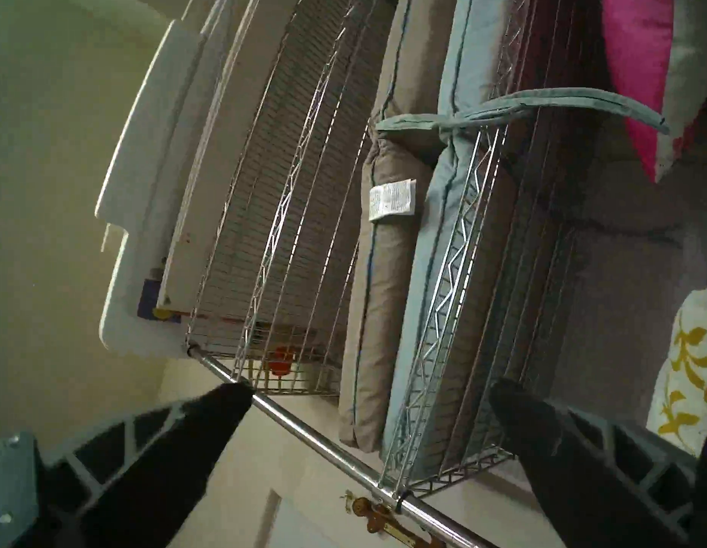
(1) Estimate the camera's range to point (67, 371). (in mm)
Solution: 1774 mm
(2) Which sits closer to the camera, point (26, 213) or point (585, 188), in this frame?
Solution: point (585, 188)
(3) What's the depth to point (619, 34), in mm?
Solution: 437 mm
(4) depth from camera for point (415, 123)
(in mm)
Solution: 524 mm
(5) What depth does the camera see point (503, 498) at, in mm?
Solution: 779 mm
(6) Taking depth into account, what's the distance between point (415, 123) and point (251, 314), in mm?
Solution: 443 mm
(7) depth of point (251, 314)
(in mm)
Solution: 704 mm
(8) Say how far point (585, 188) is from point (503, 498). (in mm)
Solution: 771 mm
